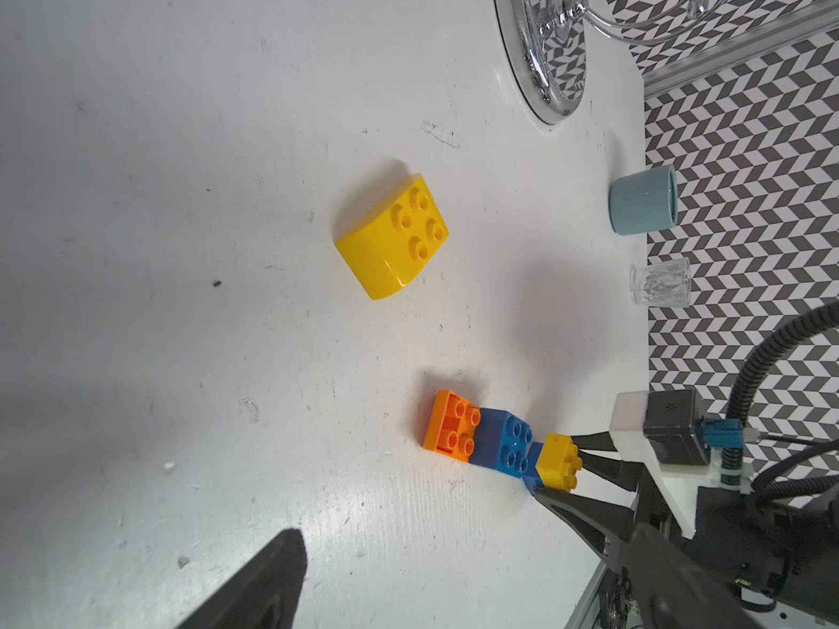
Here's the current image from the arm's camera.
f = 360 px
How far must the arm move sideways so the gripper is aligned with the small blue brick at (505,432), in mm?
right by 36 mm
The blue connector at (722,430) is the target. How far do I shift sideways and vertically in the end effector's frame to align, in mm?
right by 153 mm and down by 48 mm
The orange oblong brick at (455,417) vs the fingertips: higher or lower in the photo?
higher
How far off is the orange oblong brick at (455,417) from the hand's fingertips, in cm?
10.8 cm
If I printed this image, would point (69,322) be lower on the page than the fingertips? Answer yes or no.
no
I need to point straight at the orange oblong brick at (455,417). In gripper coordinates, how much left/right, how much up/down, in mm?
right by 7 mm and down by 45 mm
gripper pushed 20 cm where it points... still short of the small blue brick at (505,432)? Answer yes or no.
no
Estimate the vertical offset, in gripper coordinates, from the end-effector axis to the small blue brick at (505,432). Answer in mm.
down by 58 mm
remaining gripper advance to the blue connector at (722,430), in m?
0.091 m
